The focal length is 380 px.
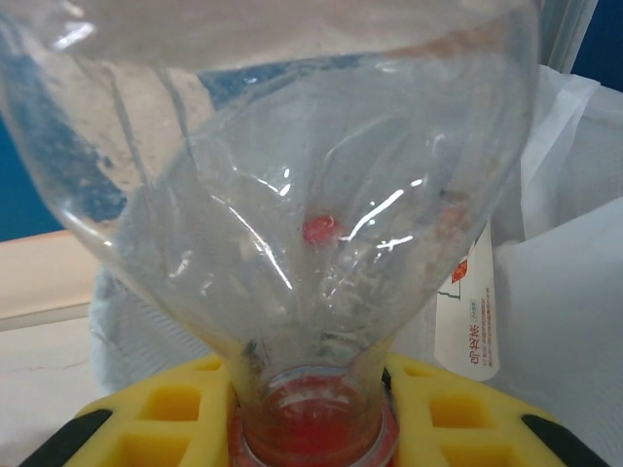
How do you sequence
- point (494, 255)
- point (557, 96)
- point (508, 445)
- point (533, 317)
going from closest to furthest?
point (508, 445) < point (557, 96) < point (533, 317) < point (494, 255)

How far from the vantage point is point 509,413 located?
0.208ft

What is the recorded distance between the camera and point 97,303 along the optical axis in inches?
6.26

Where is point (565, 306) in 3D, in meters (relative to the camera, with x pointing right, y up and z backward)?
(0.130, -0.037, -0.193)

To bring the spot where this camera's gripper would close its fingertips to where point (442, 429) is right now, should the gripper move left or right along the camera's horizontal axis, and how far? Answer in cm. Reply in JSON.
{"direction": "right", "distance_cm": 1.9}

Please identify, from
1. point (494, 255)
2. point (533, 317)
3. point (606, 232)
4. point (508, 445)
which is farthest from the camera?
point (494, 255)

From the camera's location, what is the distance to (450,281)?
0.754 ft

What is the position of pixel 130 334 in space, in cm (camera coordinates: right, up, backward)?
(-7.5, -4.2, -16.0)

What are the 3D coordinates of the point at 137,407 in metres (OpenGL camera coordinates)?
(-0.029, -0.030, -0.064)

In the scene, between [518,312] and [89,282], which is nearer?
[518,312]

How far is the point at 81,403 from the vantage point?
424mm

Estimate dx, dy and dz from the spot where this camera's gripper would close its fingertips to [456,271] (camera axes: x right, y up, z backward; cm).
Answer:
(8.8, 1.0, -13.8)

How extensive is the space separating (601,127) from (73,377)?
54.3 centimetres

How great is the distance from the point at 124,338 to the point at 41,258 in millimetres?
384

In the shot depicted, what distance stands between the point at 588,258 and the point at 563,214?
39 millimetres

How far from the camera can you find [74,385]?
1.445 feet

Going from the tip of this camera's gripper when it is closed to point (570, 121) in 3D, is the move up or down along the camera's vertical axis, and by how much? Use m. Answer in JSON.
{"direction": "up", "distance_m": 0.090}

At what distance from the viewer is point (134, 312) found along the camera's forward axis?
17.0cm

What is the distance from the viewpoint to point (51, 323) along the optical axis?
0.50m

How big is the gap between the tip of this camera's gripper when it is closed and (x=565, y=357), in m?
0.17

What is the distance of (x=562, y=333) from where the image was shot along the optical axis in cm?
19.8

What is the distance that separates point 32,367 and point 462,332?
50.5 centimetres

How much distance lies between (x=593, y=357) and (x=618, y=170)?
91 mm

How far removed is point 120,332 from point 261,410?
0.376ft

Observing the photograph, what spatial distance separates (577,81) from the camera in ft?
0.62

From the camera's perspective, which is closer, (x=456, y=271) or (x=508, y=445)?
(x=508, y=445)
